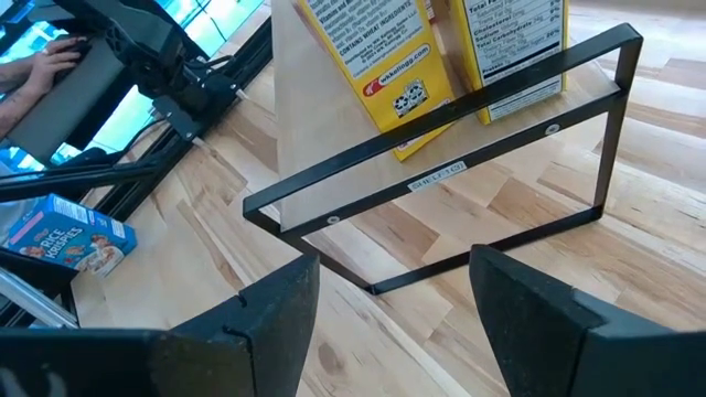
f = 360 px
Q1. Would you say the point at [564, 106] sits under 10 inches away from the camera?
A1. yep

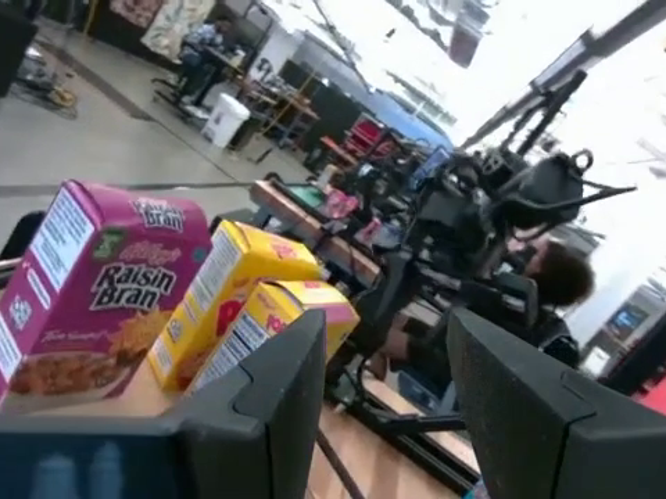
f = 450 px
Q2. Would you say the point at [479, 240] sits under 7 inches away from the camera?
A2. nope

